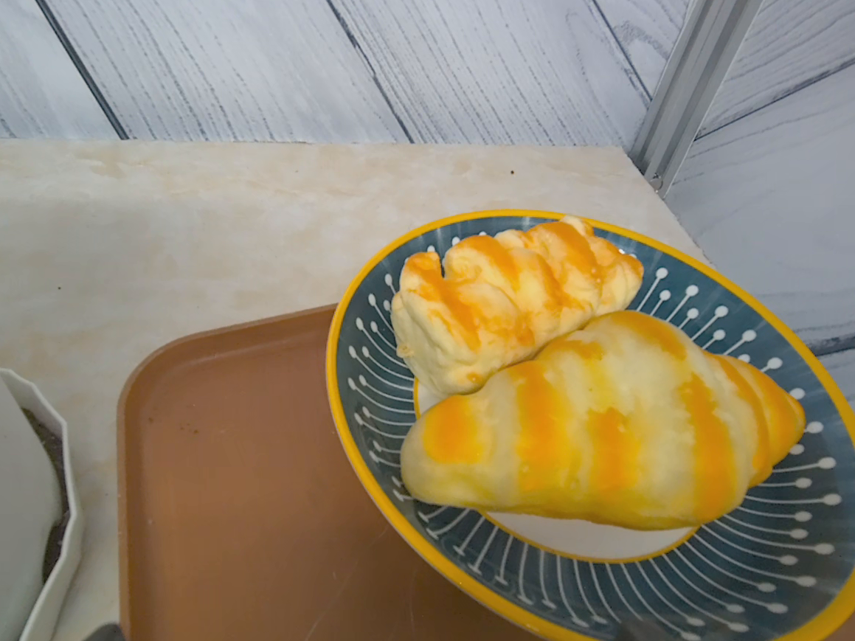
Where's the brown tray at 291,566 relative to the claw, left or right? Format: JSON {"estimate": "left"}
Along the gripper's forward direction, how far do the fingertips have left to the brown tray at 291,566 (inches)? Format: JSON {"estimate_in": 2.4}
